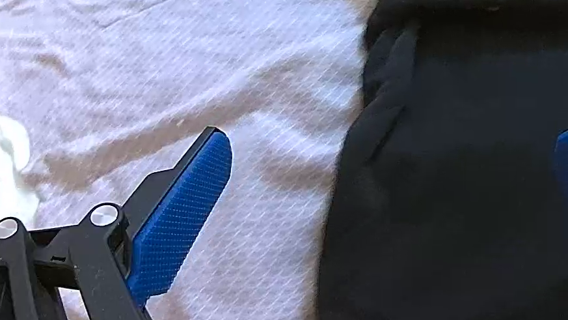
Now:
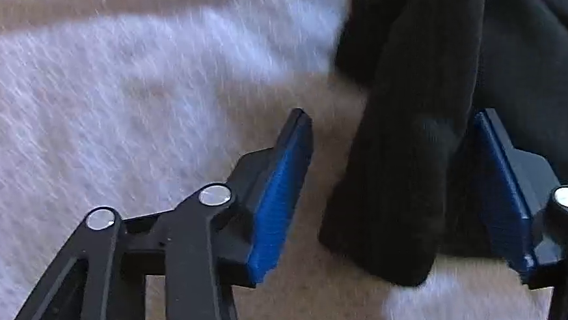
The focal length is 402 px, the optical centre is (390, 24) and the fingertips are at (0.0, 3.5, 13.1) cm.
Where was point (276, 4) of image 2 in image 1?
[303, 93]
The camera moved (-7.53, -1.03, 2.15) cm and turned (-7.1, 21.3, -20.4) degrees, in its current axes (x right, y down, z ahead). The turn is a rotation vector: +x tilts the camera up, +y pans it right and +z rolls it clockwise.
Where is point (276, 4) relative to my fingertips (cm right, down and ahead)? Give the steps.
Match in image 1: (303, 93)
Lens distortion: small
Corrected for the turn = (303, 93) rotated by (7.1, -21.3, 20.4) degrees = (115, -19)
Parallax in x = 115 - 276 = -161 px
Pixels from centre = 115 - 390 = -275 px
Depth = (focal length * move right - pixels from centre * move ahead) / parallax = (402 * (-7.53) - (-275) * 2.15) / (-161) = (-3027.06 - (-591.25)) / (-161) = -2435.81 / (-161) = 15.1 cm
Right of the camera = (x - centre x) * depth / focal length = (276 - 390) * 15.1 / 402 = -4.3 cm
Down from the camera = (y - centre y) * depth / focal length = (4 - 24) * 15.1 / 402 = -0.8 cm
Offset = (right, down, depth) - fingertips = (-4.3, -0.8, 15.1) - (0.0, 3.5, 13.1) = (-4.3, -4.3, 2.0) cm
Between the fingers? no
